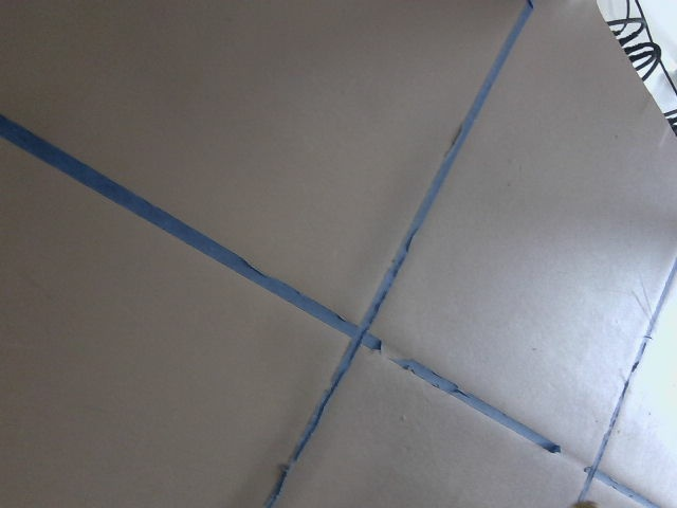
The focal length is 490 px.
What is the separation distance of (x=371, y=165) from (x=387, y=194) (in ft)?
0.09

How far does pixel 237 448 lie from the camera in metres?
0.33

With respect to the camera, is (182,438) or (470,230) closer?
(182,438)

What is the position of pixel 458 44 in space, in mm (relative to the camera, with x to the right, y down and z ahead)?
(97, -172, 398)

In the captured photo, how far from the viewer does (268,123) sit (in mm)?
320

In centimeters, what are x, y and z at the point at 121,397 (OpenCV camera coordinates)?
(-12.8, 8.3, 29.0)

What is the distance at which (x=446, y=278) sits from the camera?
0.42 meters

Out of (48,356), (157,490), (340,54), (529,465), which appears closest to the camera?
(48,356)

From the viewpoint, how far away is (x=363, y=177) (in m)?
0.36

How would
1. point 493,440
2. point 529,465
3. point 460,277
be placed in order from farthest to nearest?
point 529,465
point 493,440
point 460,277

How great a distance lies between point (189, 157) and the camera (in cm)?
29.7

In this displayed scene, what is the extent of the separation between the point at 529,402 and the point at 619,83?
1.143ft

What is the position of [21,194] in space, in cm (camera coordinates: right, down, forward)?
(-16.4, -3.2, 25.4)

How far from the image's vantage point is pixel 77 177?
0.27 meters

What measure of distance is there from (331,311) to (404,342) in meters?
0.08

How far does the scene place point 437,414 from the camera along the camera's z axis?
428mm

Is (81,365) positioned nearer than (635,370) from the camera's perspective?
Yes

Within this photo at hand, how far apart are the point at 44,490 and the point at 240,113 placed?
9.69 inches

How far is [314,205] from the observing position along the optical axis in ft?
1.13

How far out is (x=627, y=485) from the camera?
61.7 centimetres

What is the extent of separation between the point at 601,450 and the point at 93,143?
609 mm

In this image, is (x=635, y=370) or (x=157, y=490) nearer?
(x=157, y=490)

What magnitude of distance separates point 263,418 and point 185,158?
181mm
